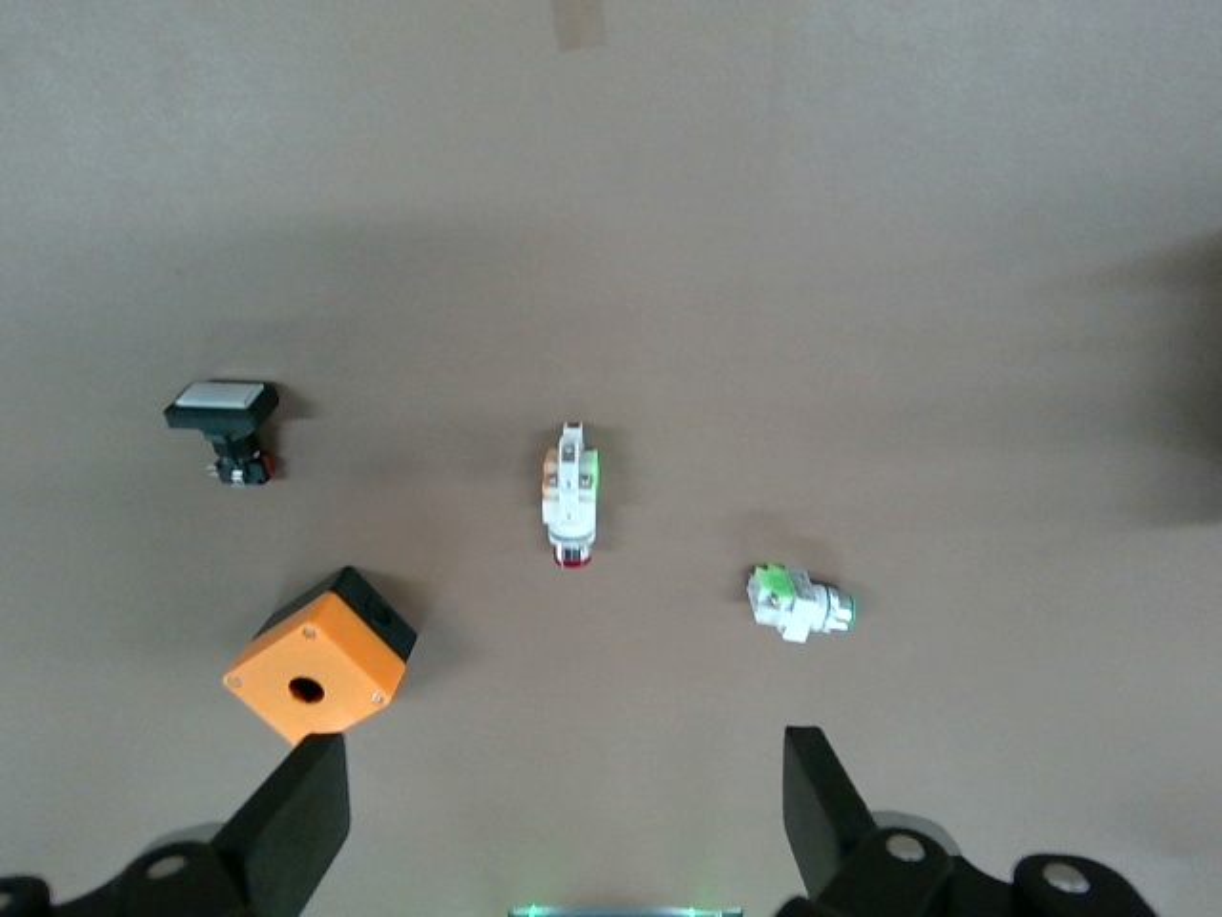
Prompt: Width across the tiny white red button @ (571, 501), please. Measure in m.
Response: Roughly 0.03 m

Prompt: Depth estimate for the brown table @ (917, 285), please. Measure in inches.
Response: Roughly 16 in

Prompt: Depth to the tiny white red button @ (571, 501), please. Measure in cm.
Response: Roughly 42 cm

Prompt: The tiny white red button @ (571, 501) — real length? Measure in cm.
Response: Roughly 8 cm

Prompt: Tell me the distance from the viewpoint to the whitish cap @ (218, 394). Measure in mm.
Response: Roughly 412 mm

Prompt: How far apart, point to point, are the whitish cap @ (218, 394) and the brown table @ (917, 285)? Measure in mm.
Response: Roughly 390 mm

